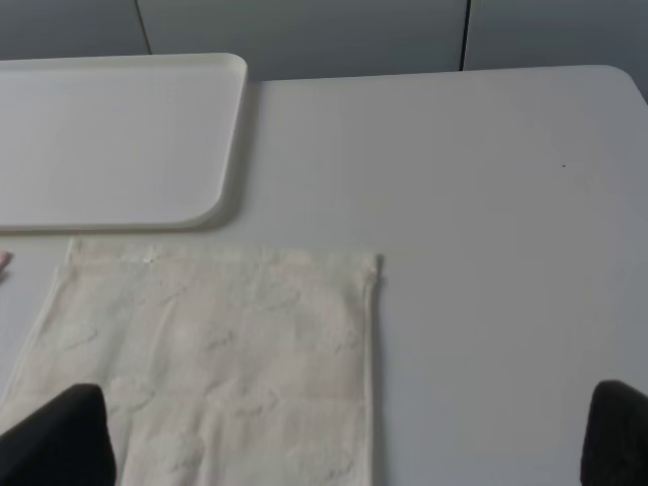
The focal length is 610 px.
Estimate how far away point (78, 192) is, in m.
0.56
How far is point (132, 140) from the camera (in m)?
0.61
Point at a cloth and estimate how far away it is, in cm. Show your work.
Location: (228, 356)
Edges: (21, 357), (370, 376)
Size in pixels = √((370 − 21)² + (376 − 357)²) = 350 px
Actual size ≈ 24.9 cm
Depth = focal length × actual size / size in pixels = 610 × 24.9 / 350 = 43.4 cm
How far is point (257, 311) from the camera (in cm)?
46.1
